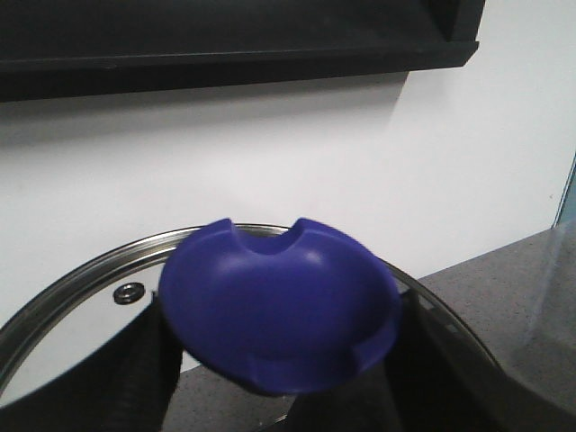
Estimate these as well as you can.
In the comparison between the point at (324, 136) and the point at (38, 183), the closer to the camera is the point at (38, 183).
